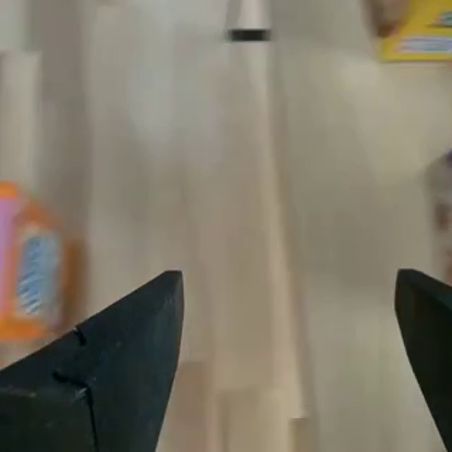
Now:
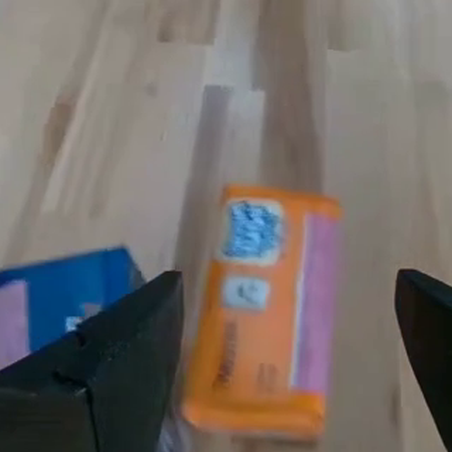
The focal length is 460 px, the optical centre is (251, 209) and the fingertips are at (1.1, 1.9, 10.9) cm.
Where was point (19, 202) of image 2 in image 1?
out of view
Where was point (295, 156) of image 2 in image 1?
[69, 118]
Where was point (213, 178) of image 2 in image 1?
out of view
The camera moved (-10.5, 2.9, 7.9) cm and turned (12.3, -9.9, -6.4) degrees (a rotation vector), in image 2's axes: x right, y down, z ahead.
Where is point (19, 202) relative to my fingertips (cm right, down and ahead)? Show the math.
Same point in image 1: out of view, so can't triangulate
Depth ≈ 28.6 cm
Right of the camera ≈ -14.6 cm
Down from the camera ≈ -0.4 cm
From the fingertips = (right, down, depth) - fingertips = (-14.6, -0.4, 28.6) - (1.1, 1.9, 10.9) = (-15.7, -2.3, 17.7) cm
Would closing now pinch that exact spot? no
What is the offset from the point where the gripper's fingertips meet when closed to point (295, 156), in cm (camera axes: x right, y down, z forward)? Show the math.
Same point in image 1: (69, 118)
Lens distortion: small
Corrected for the turn = (69, 118) rotated by (-12.3, 9.9, 6.4) degrees = (164, 206)
Parallax in x = 164 - 295 = -131 px
Pixels from centre = 164 - 251 = -87 px
Depth = (focal length × move right - pixels from centre × move ahead) / parallax = (460 × (-10.5) - (-87) × 7.9) / (-131) = (-4830 - (-687.3)) / (-131) = -4142.7 / (-131) = 31.6 cm
Right of the camera = (x - centre x) × depth / focal length = (295 - 251) × 31.6 / 460 = 3.0 cm
Down from the camera = (y - centre y) × depth / focal length = (156 - 209) × 31.6 / 460 = -3.6 cm
From the fingertips = (right, down, depth) - fingertips = (3.0, -3.6, 31.6) - (1.1, 1.9, 10.9) = (1.9, -5.5, 20.7) cm
Would closing now pinch that exact spot? no
